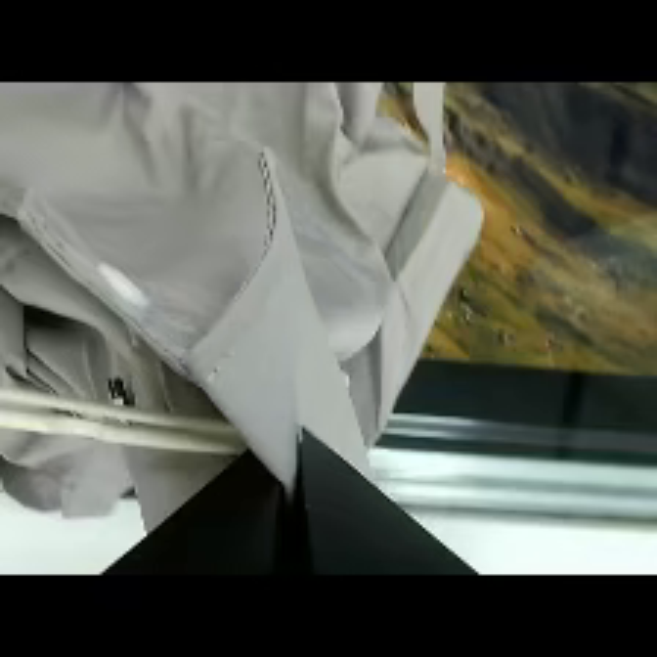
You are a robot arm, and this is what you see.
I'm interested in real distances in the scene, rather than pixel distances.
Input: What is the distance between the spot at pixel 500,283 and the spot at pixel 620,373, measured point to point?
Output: 4.4 in.
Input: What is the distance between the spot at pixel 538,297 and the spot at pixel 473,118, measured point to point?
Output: 5.1 in.
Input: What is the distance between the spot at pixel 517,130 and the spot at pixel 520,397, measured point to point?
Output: 7.2 in.
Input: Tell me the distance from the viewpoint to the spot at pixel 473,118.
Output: 17.4 in.
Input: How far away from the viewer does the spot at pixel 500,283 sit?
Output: 18.2 in.
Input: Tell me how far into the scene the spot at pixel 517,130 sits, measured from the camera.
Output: 17.5 in.
